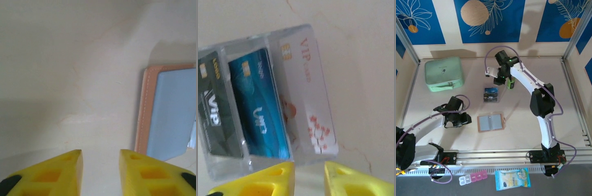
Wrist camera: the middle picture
What's the z-distance of the credit cards at pixel [260, 110] from the camera?
a: 10.0 centimeters
b: 23.9 centimeters
c: 15.4 centimeters
c

what is distance of the point at [262, 154] to the camera
a: 16.2 centimeters
b: 8.8 centimeters
a

how far away is the point at [262, 154] from the credit cards at pixel [260, 110]
a: 1.0 centimeters
b: 1.9 centimeters
c: 3.7 centimeters
d: 7.2 centimeters
c

